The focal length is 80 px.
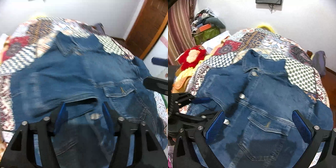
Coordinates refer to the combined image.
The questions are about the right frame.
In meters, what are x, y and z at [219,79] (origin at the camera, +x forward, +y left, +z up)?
(0.287, 0.127, 0.017)

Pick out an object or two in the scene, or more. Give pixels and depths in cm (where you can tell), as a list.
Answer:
- patchwork quilt (300,73): 34.5 cm
- blue denim jacket (263,93): 27.5 cm
- cluttered green box (205,33): 109.6 cm
- striped curtain (170,38)

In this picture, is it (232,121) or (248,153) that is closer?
(248,153)

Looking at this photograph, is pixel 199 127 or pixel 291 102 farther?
pixel 291 102

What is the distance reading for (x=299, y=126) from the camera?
0.251 ft

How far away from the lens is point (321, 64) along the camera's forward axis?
941 mm

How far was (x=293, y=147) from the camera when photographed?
150mm

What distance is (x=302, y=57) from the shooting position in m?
0.435

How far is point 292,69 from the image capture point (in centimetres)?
35.8

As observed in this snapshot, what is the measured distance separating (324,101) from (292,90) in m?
0.178

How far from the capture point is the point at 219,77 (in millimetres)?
299

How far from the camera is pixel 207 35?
116.1 centimetres

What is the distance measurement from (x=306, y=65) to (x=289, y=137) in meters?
0.405

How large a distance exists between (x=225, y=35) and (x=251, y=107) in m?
0.947

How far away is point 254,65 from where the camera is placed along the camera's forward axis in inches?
12.43

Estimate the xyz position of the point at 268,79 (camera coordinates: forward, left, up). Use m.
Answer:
(0.299, -0.061, 0.019)

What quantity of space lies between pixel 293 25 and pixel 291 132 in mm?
1441

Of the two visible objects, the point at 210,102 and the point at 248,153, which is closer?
the point at 248,153
